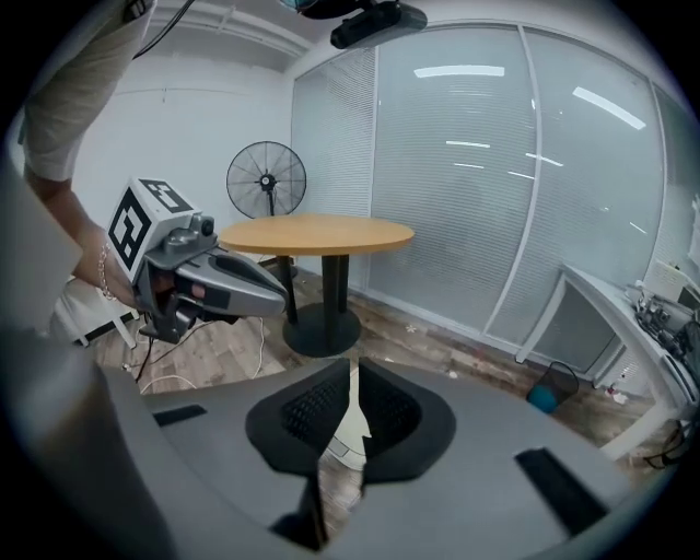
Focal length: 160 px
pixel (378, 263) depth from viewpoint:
141.8 cm
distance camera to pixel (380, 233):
65.5 cm
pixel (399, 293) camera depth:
140.0 cm
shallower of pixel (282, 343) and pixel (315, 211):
pixel (282, 343)
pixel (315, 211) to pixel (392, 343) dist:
142.8 cm
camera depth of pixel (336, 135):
117.8 cm
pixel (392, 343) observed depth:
107.7 cm
